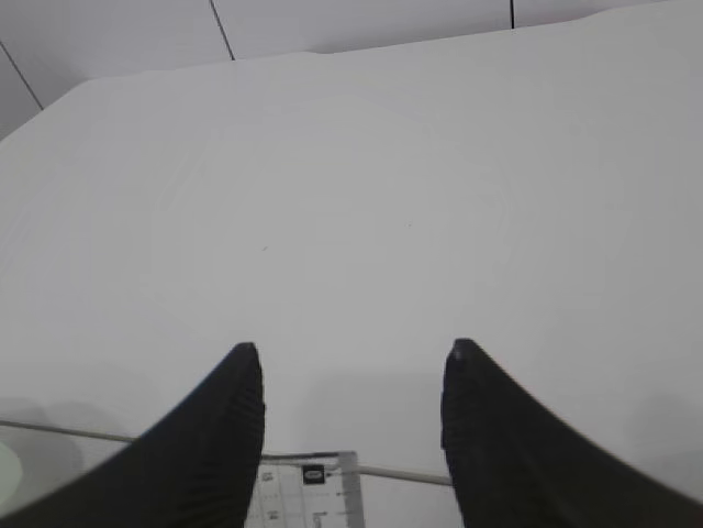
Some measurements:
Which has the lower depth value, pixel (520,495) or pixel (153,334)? Closer: pixel (520,495)
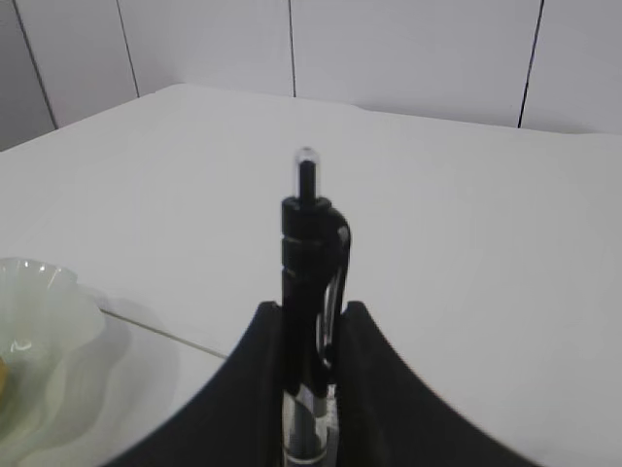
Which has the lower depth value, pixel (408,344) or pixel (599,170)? Closer: pixel (408,344)
